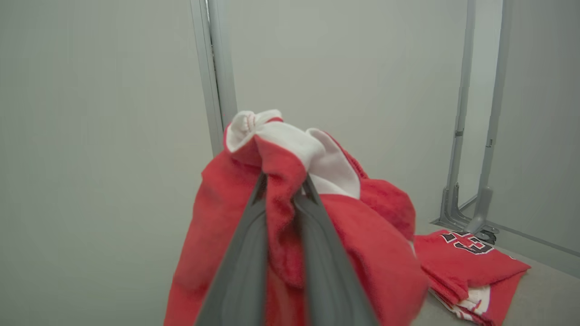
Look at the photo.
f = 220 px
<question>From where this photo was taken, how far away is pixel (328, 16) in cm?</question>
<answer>The camera is 57.9 cm from pixel (328, 16).</answer>
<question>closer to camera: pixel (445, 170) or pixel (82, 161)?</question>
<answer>It looks like pixel (82, 161) is nearer.</answer>
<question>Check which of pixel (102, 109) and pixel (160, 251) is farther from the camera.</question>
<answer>Pixel (160, 251), by depth.</answer>
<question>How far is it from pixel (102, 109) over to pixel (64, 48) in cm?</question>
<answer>11.6 cm or so.</answer>
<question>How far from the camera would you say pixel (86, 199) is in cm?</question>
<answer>About 40.6 cm from the camera.</answer>
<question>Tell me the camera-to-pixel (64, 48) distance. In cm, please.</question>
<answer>Its depth is about 35.7 cm.</answer>
